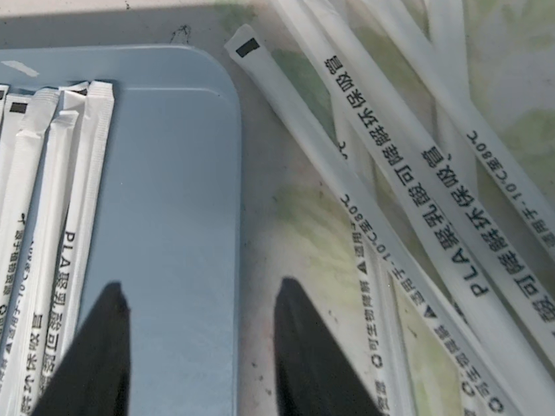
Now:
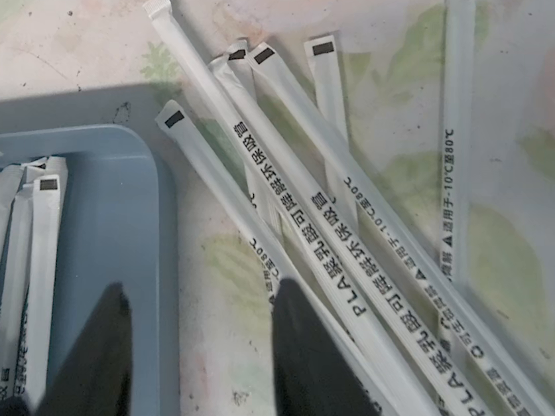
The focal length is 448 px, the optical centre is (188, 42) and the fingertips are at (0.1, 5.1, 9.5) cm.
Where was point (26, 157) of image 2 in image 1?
[65, 80]
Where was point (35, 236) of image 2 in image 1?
[74, 170]
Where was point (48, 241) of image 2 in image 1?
[88, 177]
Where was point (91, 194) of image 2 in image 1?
[140, 128]
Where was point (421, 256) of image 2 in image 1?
out of view
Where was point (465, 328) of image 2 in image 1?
out of view
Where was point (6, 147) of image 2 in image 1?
[41, 65]
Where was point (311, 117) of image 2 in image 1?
[427, 56]
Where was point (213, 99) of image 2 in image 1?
[299, 26]
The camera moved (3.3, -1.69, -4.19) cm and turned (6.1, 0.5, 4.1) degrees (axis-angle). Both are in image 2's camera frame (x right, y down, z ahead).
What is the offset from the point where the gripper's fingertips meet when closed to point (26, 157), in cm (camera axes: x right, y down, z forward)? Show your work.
Match in image 1: (65, 80)
Lens distortion: small
Without the rotation = (65, 80) rotated by (-6.1, -0.5, -4.1) degrees = (64, 138)
Shift in x = 64 - 26 = 38 px
Pixels from centre = 64 - 188 = -124 px
Depth = (focal length * move right - pixels from centre * move ahead) / shift = (448 * 3.3 - (-124) * (-4.19)) / 38 = (1478.4 - 519.56) / 38 = 958.84 / 38 = 25.2 cm
Right of the camera ~ -9.1 cm
Down from the camera ~ 6.1 cm
From the fingertips = (right, down, depth) - fingertips = (-9.1, 6.1, 25.2) - (0.1, 5.1, 9.5) = (-9.2, 1.0, 15.7) cm
Is that point where the fingertips would close? no
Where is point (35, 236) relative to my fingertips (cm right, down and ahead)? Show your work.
Match in image 1: (74, 170)
Lens distortion: small
Without the rotation = (74, 170) rotated by (-6.1, -0.5, -4.1) degrees = (77, 232)
Shift in x = 77 - 35 = 42 px
Pixels from centre = 77 - 188 = -111 px
Depth = (focal length * move right - pixels from centre * move ahead) / shift = (448 * 3.3 - (-111) * (-4.19)) / 42 = (1478.4 - 465.09) / 42 = 1013.31 / 42 = 24.1 cm
Right of the camera ~ -8.2 cm
Down from the camera ~ 9.7 cm
From the fingertips = (right, down, depth) - fingertips = (-8.2, 9.7, 24.1) - (0.1, 5.1, 9.5) = (-8.3, 4.6, 14.6) cm
Is that point where the fingertips would close? no
